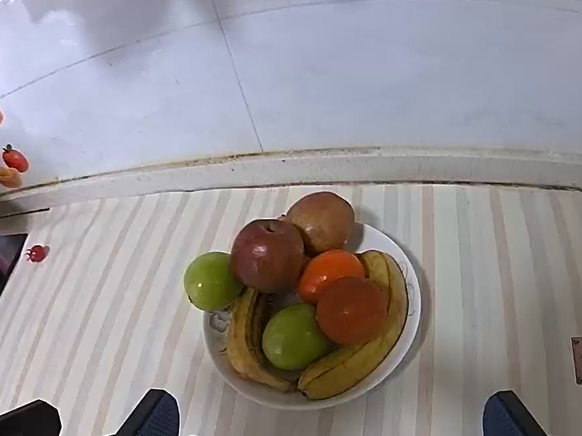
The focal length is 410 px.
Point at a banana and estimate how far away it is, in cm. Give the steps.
Position in the image: (248, 320)
Opposite edges: (238, 297), (264, 384)
Size in pixels = √((264 - 238)² + (384 - 297)²) = 91 px
Actual size ≈ 8.5 cm
Distance from the camera = focal length × actual size / size in pixels = 410 × 8.5 / 91 = 38.3 cm
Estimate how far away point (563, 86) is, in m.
0.36
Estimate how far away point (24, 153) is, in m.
0.52
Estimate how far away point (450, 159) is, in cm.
46.1
